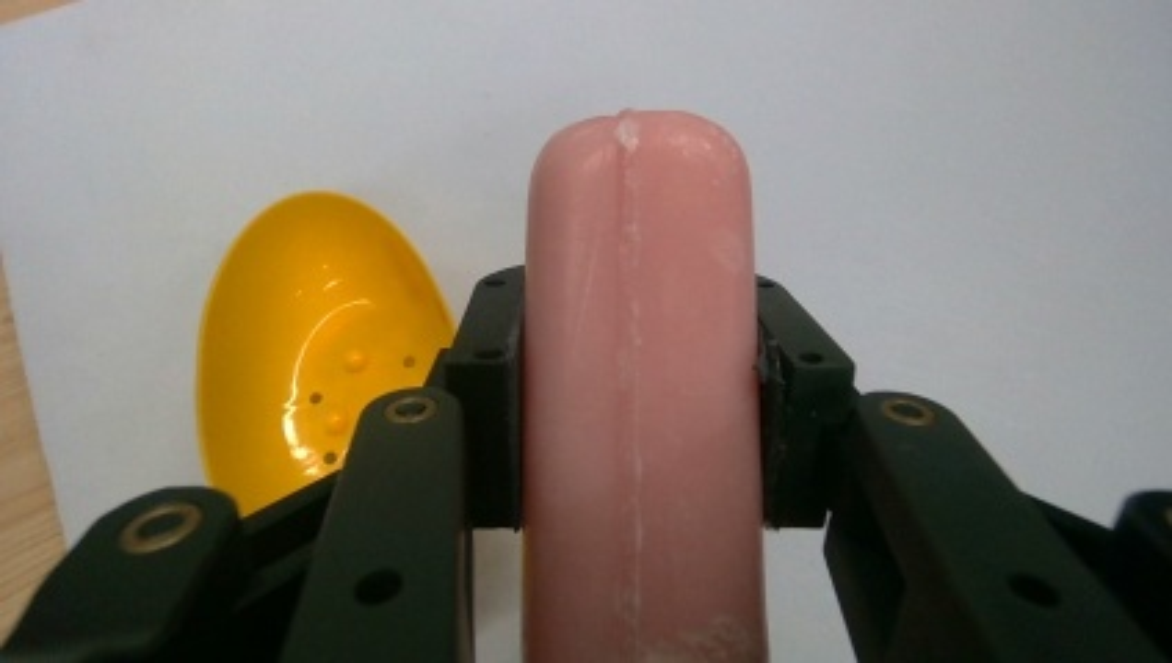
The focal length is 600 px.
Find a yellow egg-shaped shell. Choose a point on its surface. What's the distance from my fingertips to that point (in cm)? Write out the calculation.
Where the fingertips would meet: pixel (639, 342), depth: about 11.2 cm
Yellow egg-shaped shell: pixel (316, 343), depth: about 19.7 cm
Ahead = object depth - fingertip depth = 19.7 - 11.2 = 8.5 cm
Right of the fingertips: about -9.9 cm
Down from the fingertips: about 0.2 cm
Straight-line distance = sqrt(ahead^2 + right^2 + down^2) = sqrt(8.5^2 + (-9.9)^2 + 0.2^2) = 13.0 cm
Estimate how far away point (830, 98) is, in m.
0.279
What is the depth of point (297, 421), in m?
0.190
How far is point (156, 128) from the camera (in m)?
0.254
